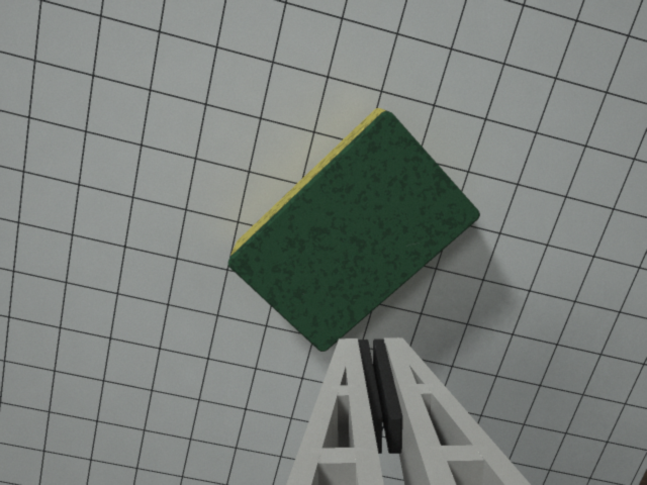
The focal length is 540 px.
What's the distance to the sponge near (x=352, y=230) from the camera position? about 21.5 centimeters
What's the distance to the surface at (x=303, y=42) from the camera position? about 22.1 centimeters
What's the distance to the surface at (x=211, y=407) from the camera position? about 26.9 centimeters
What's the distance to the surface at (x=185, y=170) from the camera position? about 23.5 centimeters
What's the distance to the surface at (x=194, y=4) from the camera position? about 21.6 centimeters
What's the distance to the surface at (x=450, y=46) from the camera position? about 22.4 centimeters
